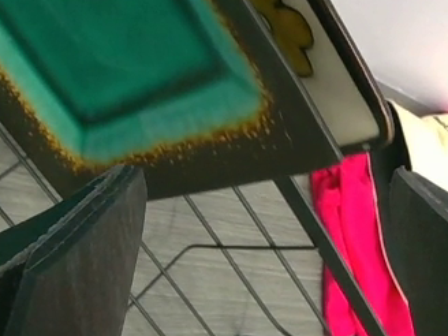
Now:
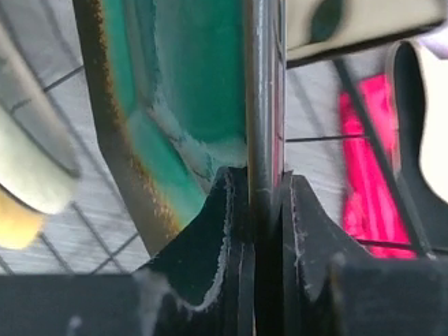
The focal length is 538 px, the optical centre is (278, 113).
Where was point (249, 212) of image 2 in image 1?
on the gripper
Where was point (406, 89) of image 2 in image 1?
[385, 154]
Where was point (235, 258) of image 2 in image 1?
on the gripper
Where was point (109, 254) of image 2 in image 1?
out of view
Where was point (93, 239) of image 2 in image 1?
out of view
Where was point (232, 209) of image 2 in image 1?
on the gripper
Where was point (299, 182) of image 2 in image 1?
on the gripper
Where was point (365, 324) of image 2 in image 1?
on the gripper
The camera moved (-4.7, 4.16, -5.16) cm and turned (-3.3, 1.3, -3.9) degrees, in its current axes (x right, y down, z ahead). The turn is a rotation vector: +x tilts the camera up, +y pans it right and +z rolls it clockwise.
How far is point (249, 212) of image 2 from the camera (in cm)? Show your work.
In image 1: it moves with the camera, so can't triangulate
Estimated depth: about 10.6 cm
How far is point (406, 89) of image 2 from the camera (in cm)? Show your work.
In image 1: (385, 154)
Lens distortion: small
Corrected for the turn = (385, 154) rotated by (3.3, -1.3, 3.9) degrees = (370, 130)
Disparity in y = 130 - 89 = 41 px
Pixels from centre = 130 - 113 = 17 px
Depth = (focal length * move down - pixels from centre * move ahead) / disparity = (538 * 4.16 - 17 * (-5.16)) / 41 = (2238.08 - (-87.72)) / 41 = 2325.8 / 41 = 56.7 cm
